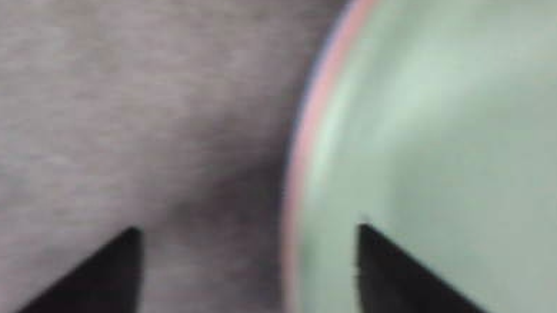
Tell me whether the jaws would still fall short of the green plate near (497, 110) once pushed 8 cm along their axis. Return a boolean.
False

In the tool frame, what is the left/right and up/down move toward the green plate? Roughly is fine.
Right: 6 cm, then up: 1 cm.

